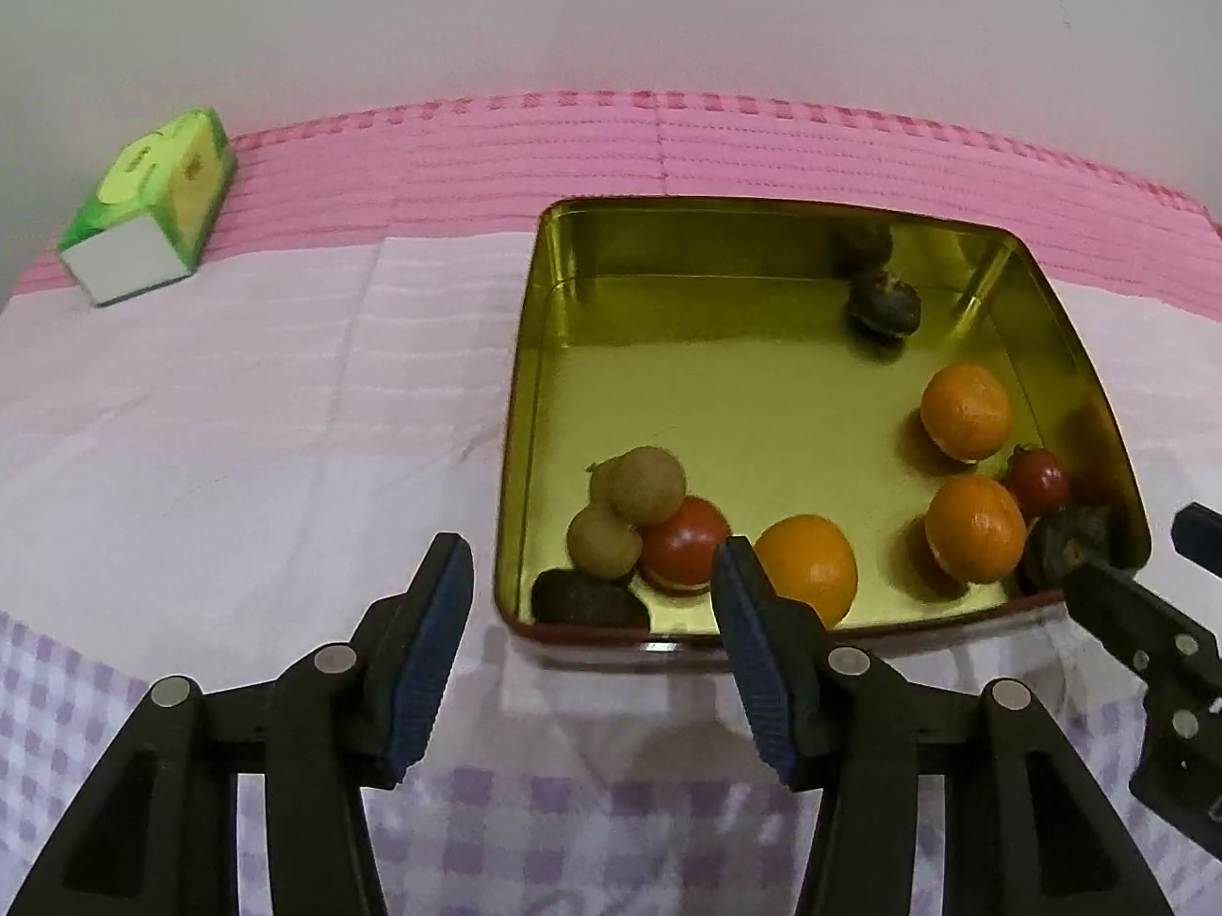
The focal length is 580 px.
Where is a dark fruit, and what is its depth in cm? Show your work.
Pixel: (573, 598)
Opposite edges: (531, 594), (642, 602)
Span in pixels = √((642 − 531)² + (602 − 594)²) = 111 px
True span ≈ 3.4 cm
Distance = focal length × true span ÷ span in pixels = 580 × 3.4 ÷ 111 = 17.8 cm
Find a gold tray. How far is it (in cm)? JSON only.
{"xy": [688, 326], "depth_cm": 25.9}
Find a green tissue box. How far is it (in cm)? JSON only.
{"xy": [138, 237], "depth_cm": 27.3}
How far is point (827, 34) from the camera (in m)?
0.327
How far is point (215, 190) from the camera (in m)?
0.342
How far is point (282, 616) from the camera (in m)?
0.191
